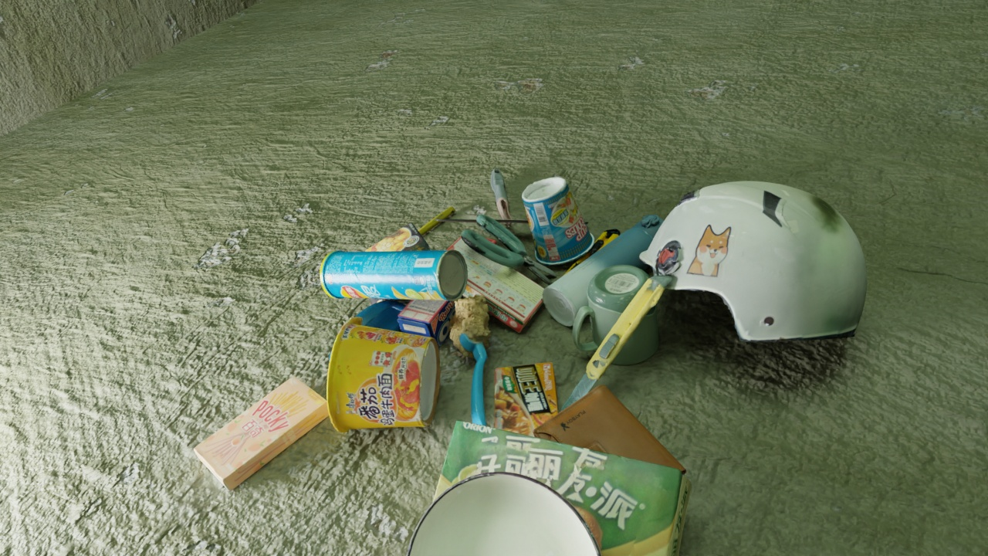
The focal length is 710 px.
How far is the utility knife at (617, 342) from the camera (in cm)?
83.2
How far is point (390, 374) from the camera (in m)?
0.815
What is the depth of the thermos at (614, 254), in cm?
100.9
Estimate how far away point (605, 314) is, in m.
0.852
